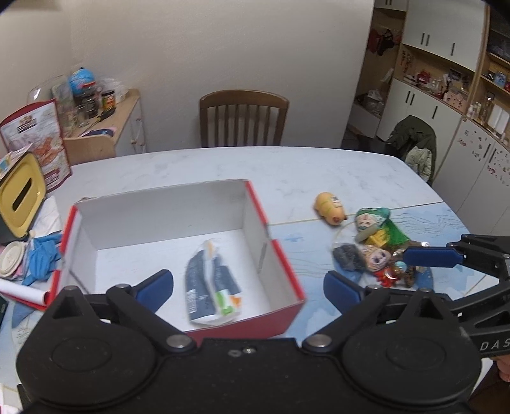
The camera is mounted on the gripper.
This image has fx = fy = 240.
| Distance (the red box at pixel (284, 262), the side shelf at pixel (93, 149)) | 0.605 metres |
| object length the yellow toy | 0.076 metres |
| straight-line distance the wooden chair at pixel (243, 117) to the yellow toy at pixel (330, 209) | 0.901 metres |
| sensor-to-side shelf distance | 0.544 metres |
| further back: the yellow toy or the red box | the yellow toy |
